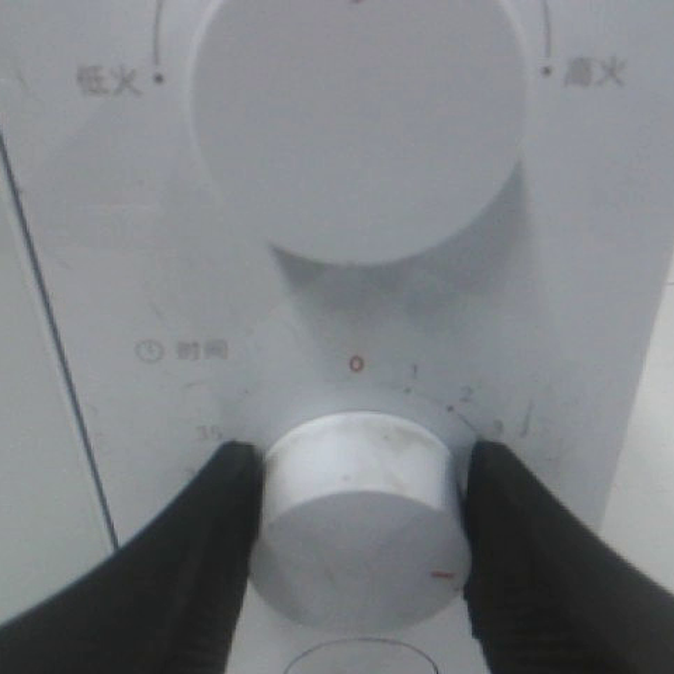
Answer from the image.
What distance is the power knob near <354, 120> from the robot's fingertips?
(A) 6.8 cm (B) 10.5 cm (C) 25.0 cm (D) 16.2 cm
A

